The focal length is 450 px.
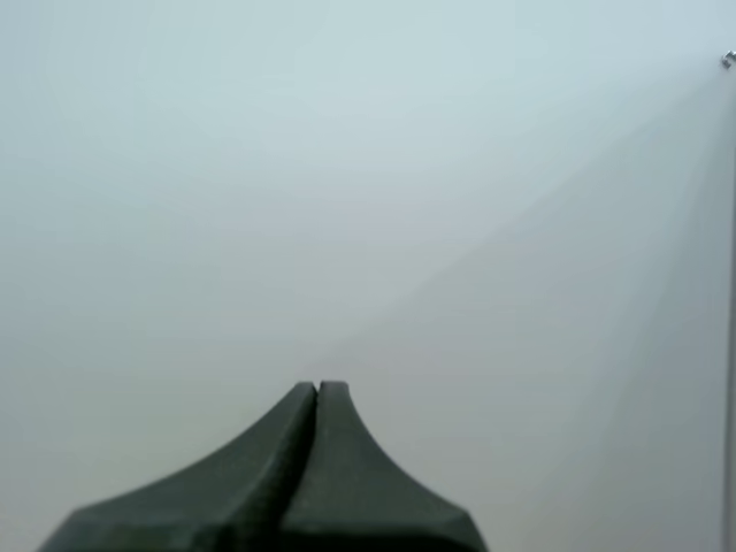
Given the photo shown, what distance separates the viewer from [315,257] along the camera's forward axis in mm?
490

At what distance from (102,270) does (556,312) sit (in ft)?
1.652

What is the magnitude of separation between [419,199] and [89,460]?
46.7 centimetres

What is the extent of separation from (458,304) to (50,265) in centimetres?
45.0

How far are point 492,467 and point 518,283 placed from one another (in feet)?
0.686

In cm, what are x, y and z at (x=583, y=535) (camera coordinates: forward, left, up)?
(50.3, -24.3, -29.1)

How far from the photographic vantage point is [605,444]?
50.2cm

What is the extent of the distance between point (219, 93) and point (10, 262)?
0.293 metres

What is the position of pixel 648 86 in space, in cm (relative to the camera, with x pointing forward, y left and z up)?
(49.8, -31.3, 21.9)

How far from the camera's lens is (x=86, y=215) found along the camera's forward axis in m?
0.482

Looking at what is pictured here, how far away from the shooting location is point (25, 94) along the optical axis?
476 millimetres

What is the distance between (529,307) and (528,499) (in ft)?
0.716

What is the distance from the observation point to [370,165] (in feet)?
1.611

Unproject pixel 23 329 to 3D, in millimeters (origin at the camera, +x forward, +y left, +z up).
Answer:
(485, 382, -54)

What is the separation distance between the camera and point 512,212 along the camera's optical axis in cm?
49.7

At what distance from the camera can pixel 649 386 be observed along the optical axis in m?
0.503

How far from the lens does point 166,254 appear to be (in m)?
0.486

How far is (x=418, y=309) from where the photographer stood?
494mm
